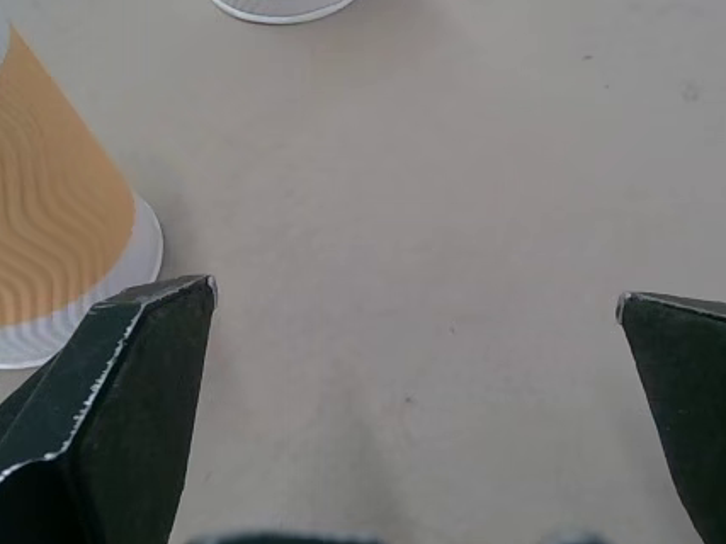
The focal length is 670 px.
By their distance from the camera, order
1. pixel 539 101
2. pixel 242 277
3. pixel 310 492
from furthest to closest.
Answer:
pixel 539 101
pixel 242 277
pixel 310 492

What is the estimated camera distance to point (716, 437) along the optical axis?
0.08 metres

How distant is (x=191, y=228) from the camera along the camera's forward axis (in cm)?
21.3

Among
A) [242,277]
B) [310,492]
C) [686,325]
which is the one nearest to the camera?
[686,325]

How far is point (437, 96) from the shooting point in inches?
9.61

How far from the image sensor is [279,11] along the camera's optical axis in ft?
0.88

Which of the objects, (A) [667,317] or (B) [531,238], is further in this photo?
(B) [531,238]

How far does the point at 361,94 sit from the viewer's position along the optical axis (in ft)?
0.81

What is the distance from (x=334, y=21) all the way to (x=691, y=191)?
0.495 ft

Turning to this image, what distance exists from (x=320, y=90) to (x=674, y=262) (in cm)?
13.5

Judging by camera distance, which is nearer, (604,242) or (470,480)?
(470,480)

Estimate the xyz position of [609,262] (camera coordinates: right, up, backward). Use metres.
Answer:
(0.073, 0.003, -0.199)

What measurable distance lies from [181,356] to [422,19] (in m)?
0.22

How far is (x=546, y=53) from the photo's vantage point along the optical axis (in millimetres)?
255

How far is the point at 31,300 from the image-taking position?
17.3 centimetres

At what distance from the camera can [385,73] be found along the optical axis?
0.827ft

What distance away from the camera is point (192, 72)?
0.26m

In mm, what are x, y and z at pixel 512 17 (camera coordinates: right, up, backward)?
(60, 102, -268)

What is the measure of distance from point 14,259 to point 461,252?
0.12m

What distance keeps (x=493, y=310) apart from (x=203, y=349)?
0.11 m

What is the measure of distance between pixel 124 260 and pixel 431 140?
0.11m

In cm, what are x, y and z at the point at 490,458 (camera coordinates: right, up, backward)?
(3.1, -4.6, -16.6)
